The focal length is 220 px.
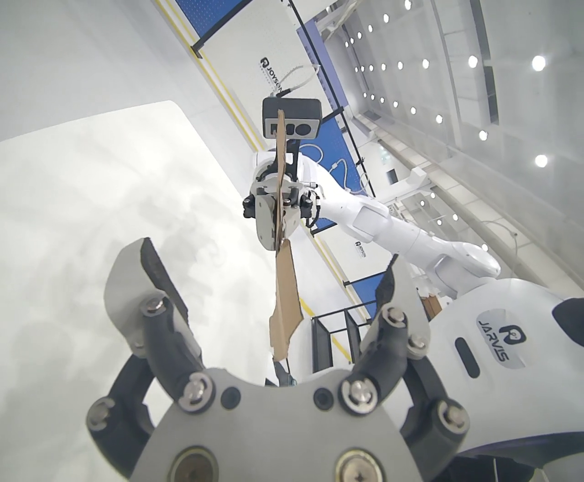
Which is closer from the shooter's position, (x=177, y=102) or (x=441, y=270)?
(x=441, y=270)

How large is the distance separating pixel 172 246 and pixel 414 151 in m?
6.644

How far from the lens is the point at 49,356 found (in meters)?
0.200

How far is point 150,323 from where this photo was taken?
0.068 meters

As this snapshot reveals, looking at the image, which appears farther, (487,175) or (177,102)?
(487,175)

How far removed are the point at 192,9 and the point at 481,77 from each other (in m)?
4.347

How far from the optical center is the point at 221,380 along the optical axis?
0.060 m

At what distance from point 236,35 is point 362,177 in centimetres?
227.3

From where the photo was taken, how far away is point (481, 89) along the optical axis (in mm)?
3309

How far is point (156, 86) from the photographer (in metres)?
1.529

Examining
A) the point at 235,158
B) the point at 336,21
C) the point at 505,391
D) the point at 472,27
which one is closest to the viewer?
the point at 505,391

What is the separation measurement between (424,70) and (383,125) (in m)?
1.659

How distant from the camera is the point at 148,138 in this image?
439mm

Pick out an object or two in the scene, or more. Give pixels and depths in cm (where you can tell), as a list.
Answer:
- carton (285,292)
- tabletop (91,182): 30.5 cm

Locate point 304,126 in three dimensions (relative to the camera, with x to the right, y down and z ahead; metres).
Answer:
(0.029, -0.133, 0.243)

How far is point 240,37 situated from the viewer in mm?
2270

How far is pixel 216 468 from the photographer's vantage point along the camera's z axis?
0.146ft

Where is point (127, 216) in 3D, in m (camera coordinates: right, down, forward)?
(-0.241, -0.046, 0.340)
